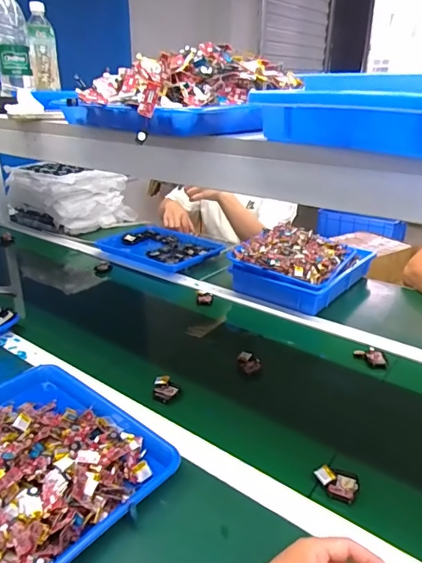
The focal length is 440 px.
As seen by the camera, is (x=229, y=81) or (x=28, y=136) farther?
(x=28, y=136)

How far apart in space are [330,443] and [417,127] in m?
1.244

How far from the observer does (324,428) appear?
4.474ft

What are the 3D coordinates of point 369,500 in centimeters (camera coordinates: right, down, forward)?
(45.1, 62.1, 125.4)

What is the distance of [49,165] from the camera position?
4.780 feet

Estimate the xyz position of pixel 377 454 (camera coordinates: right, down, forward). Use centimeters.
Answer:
(48.0, 49.8, 127.0)

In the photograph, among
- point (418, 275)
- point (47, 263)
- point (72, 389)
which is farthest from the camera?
point (47, 263)

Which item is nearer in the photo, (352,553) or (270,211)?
(352,553)

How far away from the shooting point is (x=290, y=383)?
140.2 centimetres

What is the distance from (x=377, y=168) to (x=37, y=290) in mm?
1614

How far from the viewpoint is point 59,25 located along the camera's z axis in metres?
1.855

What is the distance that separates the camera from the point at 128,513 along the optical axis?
0.492m

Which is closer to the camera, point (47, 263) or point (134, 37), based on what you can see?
point (47, 263)

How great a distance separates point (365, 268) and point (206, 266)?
40.7cm

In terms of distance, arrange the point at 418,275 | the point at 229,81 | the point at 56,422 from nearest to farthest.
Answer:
1. the point at 229,81
2. the point at 56,422
3. the point at 418,275

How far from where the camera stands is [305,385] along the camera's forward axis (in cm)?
138.7

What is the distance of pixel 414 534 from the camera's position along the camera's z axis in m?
1.168

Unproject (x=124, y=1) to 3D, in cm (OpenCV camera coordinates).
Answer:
(-42.9, -138.7, 218.9)

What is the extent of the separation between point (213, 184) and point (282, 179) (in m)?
0.089

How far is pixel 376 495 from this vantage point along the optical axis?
1249mm

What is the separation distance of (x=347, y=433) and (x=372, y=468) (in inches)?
4.42

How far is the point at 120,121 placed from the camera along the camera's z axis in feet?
1.547

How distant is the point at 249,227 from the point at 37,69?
630 mm
